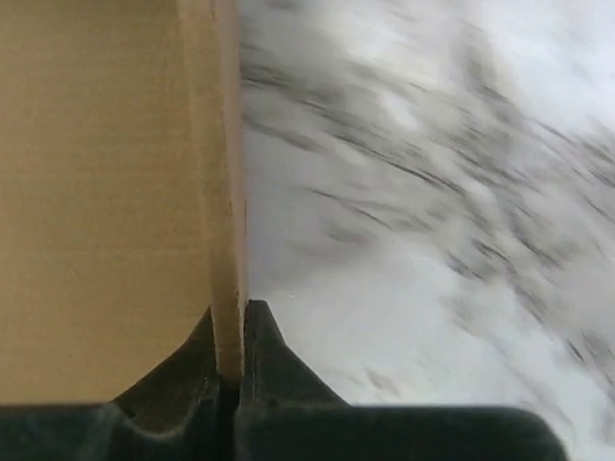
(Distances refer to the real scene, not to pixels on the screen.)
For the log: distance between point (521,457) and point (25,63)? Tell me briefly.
The distance is about 0.148 m.
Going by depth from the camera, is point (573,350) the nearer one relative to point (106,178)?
Nope.
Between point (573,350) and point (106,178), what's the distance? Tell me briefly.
approx 0.161 m
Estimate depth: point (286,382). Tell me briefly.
It's about 0.086 m away.
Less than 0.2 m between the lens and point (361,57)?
Yep.
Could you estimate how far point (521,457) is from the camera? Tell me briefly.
0.032 m, roughly.
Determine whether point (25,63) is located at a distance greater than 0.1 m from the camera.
Yep.
